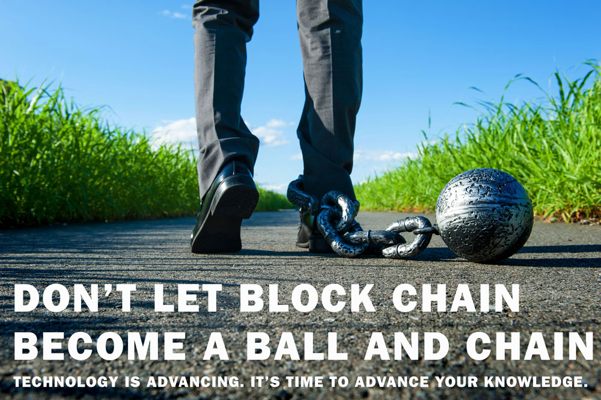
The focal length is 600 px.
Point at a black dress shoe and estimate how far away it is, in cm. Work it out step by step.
Pixel: (225, 211)
Edge pixels: (207, 252), (245, 165)
Apparent size = √((245 − 207)² + (252 − 165)²) = 95 px
Physical size ≈ 19.3 cm
Depth = focal length × physical size / apparent size = 600 × 19.3 / 95 = 121.9 cm
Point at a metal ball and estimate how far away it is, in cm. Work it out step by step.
Pixel: (484, 215)
Edge pixels: (436, 201), (531, 229)
Apparent size = √((531 − 436)² + (229 − 201)²) = 99 px
Physical size ≈ 18.0 cm
Depth = focal length × physical size / apparent size = 600 × 18.0 / 99 = 109.1 cm
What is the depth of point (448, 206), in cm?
112.2
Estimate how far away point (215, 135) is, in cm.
123.1
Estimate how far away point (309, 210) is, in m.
1.288
